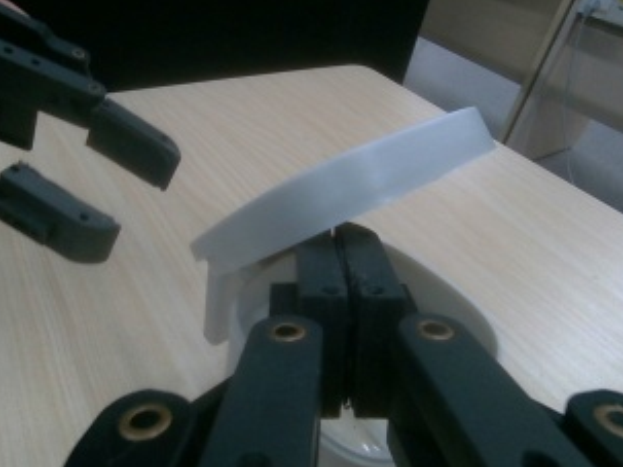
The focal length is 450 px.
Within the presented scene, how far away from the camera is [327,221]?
0.301 feet

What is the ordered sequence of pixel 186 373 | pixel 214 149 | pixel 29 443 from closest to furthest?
pixel 29 443
pixel 186 373
pixel 214 149

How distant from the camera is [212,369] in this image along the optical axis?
231 millimetres

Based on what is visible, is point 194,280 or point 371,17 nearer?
point 194,280

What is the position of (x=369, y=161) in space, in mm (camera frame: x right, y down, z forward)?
(11, -14, 90)

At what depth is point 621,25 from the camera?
4.445 feet

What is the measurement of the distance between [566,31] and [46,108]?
1702mm

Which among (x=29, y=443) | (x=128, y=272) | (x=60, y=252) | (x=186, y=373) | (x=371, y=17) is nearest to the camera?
(x=60, y=252)

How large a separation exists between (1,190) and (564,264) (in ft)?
1.19

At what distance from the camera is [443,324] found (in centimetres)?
7.2

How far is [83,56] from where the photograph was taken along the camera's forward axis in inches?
7.45

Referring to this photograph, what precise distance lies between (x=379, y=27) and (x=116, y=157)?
1.20 metres

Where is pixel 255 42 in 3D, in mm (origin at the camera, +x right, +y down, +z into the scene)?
(-125, -428, 988)

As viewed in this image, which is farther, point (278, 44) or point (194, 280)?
point (278, 44)

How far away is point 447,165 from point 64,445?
0.20m

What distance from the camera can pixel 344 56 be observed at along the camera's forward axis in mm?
1212

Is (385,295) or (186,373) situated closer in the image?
(385,295)

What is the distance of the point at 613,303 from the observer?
323mm

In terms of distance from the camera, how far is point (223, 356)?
0.24 meters

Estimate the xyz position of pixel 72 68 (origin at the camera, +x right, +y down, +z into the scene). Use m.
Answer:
(-0.103, -0.071, 0.187)

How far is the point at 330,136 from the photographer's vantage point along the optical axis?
0.44 m

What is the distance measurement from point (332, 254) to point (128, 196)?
0.900ft

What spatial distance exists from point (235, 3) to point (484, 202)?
2.435 ft
